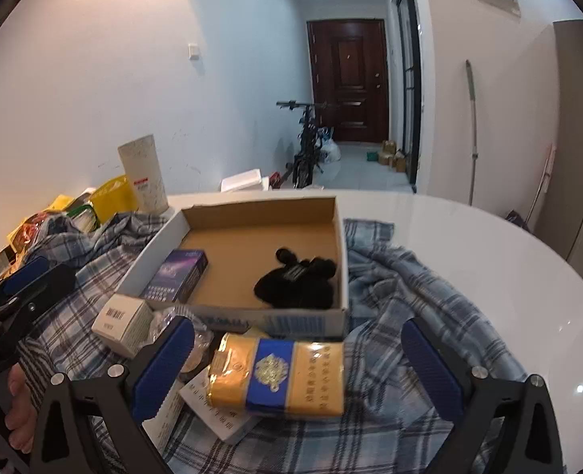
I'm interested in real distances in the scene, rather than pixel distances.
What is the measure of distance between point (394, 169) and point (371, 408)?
2.991m

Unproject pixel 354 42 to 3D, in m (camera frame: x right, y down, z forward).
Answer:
(0.955, -3.064, 2.866)

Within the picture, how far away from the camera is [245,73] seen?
157.0 centimetres

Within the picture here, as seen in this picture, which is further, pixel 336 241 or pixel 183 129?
pixel 183 129

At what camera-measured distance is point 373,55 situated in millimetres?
2902

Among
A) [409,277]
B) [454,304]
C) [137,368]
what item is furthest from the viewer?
[409,277]

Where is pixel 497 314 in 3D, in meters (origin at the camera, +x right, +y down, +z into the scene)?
(0.228, 0.083, 0.190)

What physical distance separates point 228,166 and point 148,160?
1205mm

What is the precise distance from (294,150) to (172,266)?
9.424 ft

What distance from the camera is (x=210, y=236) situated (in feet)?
1.169

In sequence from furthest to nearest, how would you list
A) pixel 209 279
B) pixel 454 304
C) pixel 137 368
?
pixel 209 279 > pixel 454 304 > pixel 137 368

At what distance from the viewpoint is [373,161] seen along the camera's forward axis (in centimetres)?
300.8

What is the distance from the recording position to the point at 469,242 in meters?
0.299

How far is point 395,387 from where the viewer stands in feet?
0.472

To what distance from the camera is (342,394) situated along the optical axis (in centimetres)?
12.5

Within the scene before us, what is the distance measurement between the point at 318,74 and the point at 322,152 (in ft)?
5.789

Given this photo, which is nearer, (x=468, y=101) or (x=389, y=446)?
(x=389, y=446)

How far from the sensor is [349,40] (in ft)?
9.405

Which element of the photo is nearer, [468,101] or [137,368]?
[137,368]

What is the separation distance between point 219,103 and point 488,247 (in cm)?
156.5

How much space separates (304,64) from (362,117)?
1.276 m

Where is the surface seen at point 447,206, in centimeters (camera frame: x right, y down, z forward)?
(29.2, -6.0, 39.2)

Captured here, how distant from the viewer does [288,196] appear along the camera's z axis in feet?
1.570
